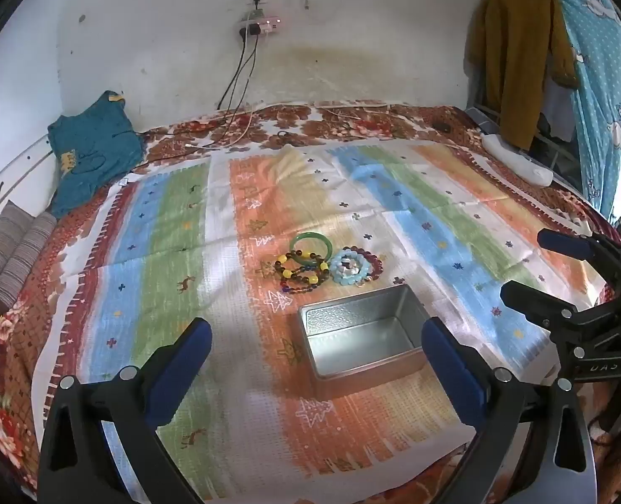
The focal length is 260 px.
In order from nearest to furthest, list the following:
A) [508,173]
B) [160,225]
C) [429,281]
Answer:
1. [429,281]
2. [160,225]
3. [508,173]

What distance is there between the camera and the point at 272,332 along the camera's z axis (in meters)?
0.320

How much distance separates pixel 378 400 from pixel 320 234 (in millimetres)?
301

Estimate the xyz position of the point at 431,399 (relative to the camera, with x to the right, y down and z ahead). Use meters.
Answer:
(0.140, 0.173, 0.240)

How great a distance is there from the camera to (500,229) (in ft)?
1.669

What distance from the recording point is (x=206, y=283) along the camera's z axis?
1.227 ft

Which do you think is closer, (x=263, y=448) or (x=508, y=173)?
(x=263, y=448)

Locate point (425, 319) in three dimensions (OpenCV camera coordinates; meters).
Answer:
(0.130, 0.077, 0.265)

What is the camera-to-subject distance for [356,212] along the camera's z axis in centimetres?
52.9

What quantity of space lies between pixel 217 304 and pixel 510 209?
2.594 feet

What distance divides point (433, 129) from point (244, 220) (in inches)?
39.19

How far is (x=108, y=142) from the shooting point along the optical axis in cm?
67.3

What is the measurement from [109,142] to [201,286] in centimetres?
80.2

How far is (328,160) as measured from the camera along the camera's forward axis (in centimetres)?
71.7

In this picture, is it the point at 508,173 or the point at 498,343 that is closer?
the point at 498,343

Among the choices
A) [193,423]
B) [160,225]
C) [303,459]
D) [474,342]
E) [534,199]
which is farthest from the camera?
[534,199]

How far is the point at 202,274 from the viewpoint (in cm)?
38.5

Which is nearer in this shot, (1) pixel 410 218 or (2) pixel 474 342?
(2) pixel 474 342

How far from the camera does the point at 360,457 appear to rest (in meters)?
0.188

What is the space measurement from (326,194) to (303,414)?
0.455 metres

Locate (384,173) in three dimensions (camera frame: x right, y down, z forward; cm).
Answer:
(20.3, -21.6, 66.6)

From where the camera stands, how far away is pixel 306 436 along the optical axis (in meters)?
0.217
